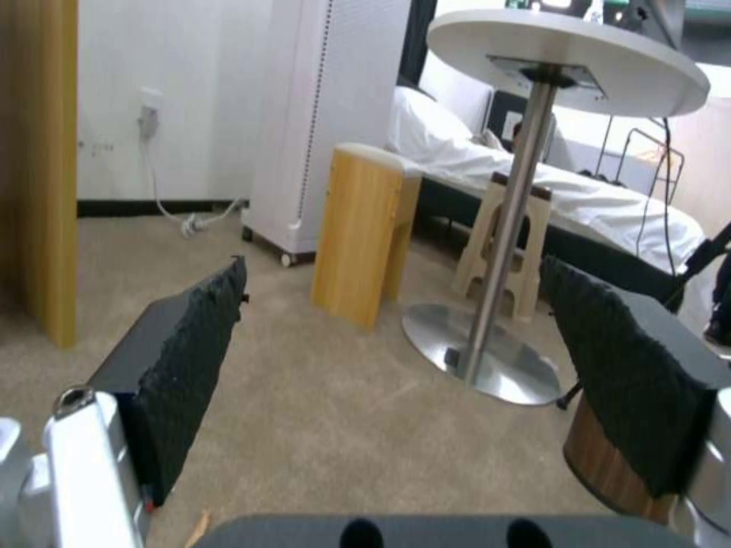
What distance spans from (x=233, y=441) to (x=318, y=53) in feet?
3.32

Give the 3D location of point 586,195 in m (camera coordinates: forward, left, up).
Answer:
(1.934, -1.139, 0.304)

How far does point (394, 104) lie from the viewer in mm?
2469

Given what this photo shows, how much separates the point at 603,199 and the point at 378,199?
141.0cm

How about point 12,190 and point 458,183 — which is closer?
point 12,190

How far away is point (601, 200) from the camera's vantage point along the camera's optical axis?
1901 mm

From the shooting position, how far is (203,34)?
1.56m

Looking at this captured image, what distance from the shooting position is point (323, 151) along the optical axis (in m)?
1.43

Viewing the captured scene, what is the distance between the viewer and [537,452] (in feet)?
3.00

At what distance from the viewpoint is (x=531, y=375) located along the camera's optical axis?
4.023 feet

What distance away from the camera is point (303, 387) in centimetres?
87.0

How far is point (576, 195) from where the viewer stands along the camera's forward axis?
76.94 inches

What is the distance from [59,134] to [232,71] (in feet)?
3.90

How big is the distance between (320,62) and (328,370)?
819 mm

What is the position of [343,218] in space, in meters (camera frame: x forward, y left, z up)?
(1.181, 0.082, 0.129)

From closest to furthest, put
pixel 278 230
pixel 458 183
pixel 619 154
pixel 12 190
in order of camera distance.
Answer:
1. pixel 12 190
2. pixel 278 230
3. pixel 458 183
4. pixel 619 154

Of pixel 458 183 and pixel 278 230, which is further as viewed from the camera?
pixel 458 183

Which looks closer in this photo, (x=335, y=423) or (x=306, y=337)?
(x=335, y=423)

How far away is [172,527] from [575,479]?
839mm

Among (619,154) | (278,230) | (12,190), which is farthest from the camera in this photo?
(619,154)

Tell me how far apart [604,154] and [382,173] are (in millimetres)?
4048

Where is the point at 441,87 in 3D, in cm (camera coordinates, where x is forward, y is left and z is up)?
(362.3, -70.7, 135.7)

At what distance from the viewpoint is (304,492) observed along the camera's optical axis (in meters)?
0.63
